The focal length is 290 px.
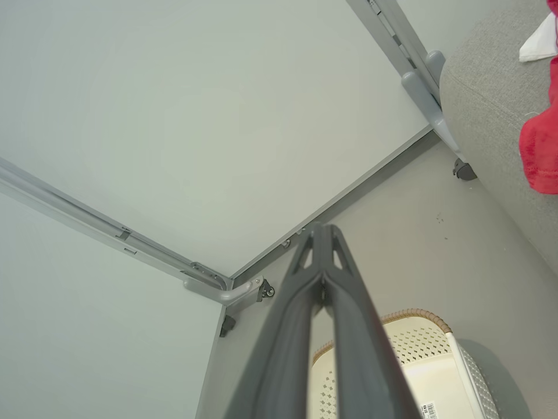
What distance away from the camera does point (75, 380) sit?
0.705 metres

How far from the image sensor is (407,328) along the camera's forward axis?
43.8cm

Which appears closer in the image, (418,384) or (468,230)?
(418,384)

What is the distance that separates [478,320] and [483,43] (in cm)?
44.0

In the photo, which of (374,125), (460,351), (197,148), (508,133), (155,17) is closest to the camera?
(508,133)

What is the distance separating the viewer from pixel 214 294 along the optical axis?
1.062 meters

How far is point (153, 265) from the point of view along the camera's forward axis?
0.995 meters

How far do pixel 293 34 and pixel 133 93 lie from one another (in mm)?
425

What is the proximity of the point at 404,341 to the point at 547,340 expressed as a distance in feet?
0.688

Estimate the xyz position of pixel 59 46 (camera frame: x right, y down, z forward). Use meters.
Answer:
(-0.507, -0.378, 0.693)

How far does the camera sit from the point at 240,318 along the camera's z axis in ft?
3.625

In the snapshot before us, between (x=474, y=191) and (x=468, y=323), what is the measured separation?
0.298m

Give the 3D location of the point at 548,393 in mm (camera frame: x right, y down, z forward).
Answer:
(373, 257, 341)

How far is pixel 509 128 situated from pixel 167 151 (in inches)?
31.94

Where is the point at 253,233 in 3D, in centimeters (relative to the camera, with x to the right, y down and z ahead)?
(-8.9, 8.4, 103.5)

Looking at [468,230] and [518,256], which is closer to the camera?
[518,256]

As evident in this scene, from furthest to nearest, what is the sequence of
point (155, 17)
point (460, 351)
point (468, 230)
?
1. point (155, 17)
2. point (468, 230)
3. point (460, 351)

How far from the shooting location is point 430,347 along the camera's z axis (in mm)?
457

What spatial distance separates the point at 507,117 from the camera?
259 millimetres

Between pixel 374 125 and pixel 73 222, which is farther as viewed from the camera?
pixel 73 222

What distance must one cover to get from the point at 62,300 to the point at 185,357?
0.367 metres

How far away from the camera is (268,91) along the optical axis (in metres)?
0.723

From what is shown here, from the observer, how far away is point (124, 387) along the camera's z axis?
758mm
